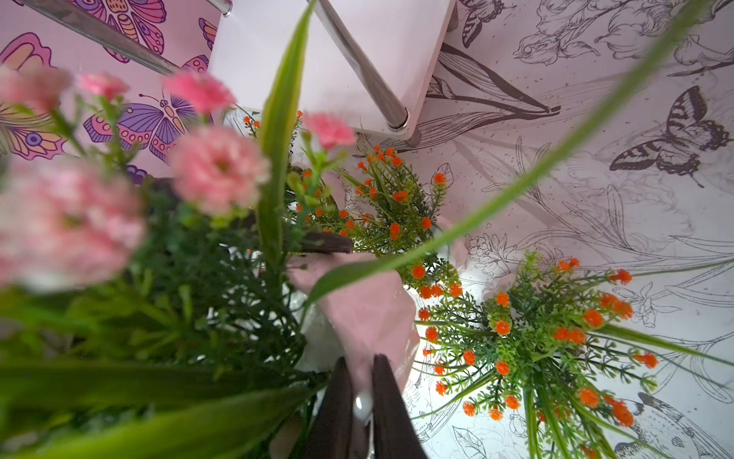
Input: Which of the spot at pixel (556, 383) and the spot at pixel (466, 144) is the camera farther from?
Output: spot at pixel (466, 144)
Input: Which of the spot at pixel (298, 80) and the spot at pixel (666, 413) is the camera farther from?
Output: spot at pixel (666, 413)
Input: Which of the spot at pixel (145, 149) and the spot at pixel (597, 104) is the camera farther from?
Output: spot at pixel (145, 149)
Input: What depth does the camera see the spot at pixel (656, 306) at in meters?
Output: 0.242
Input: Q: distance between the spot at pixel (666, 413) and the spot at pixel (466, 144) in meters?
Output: 0.312
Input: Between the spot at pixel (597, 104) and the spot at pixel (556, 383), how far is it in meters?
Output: 0.277
